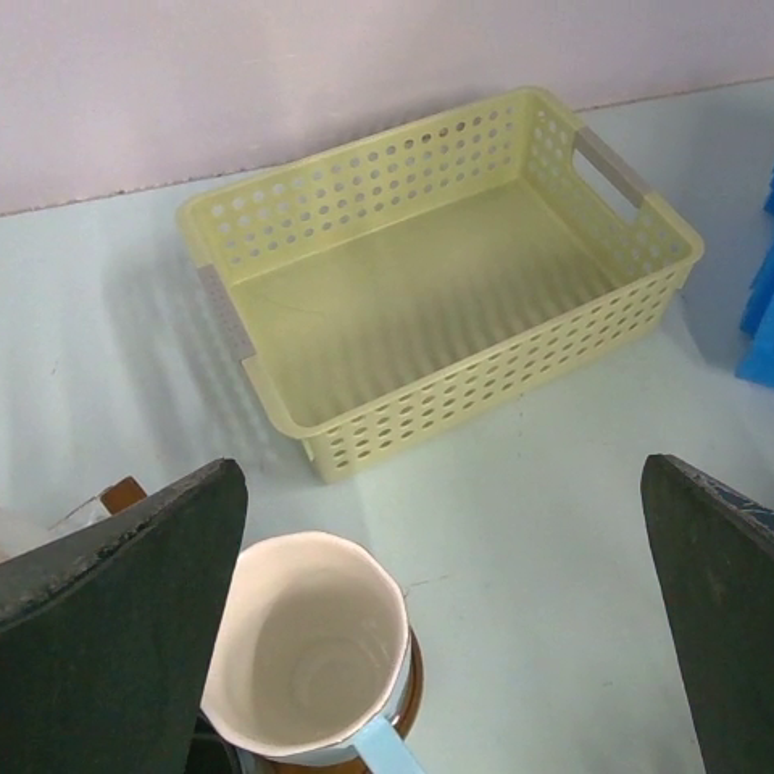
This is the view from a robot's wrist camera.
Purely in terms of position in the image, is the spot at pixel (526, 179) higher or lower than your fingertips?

Higher.

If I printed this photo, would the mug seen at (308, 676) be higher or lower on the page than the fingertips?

Lower.

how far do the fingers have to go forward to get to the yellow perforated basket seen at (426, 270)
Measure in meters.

0.341 meters.

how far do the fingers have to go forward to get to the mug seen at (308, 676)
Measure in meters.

0.033 meters.

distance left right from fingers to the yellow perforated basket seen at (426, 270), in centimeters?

1.5 centimeters to the left.

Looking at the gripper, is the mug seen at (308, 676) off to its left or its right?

Left.

